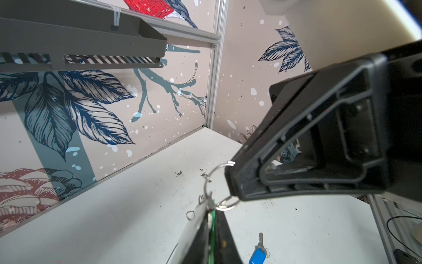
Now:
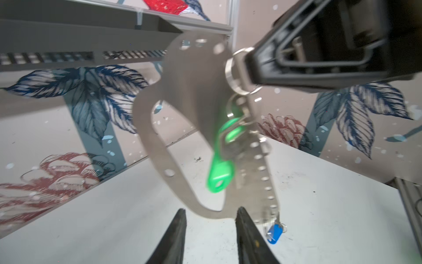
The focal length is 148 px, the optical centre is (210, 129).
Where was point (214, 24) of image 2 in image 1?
[200, 32]
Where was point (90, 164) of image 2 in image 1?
[47, 181]
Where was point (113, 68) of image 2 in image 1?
[82, 71]
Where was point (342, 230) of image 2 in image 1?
[323, 251]
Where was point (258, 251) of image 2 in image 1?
on the gripper
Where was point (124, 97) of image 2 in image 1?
[95, 103]
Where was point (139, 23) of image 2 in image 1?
[116, 23]
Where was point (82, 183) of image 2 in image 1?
[37, 204]
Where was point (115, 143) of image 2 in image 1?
[82, 156]
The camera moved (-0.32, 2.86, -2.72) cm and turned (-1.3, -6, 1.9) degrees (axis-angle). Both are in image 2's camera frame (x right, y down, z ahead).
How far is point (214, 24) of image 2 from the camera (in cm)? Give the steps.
Match in image 1: (200, 32)
Lens distortion: small, but non-square pixels can throw off triangulation
Depth ≈ 60.1 cm
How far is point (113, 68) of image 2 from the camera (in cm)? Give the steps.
Match in image 1: (82, 71)
Lens distortion: small, but non-square pixels can throw off triangulation
Depth ≈ 42.2 cm
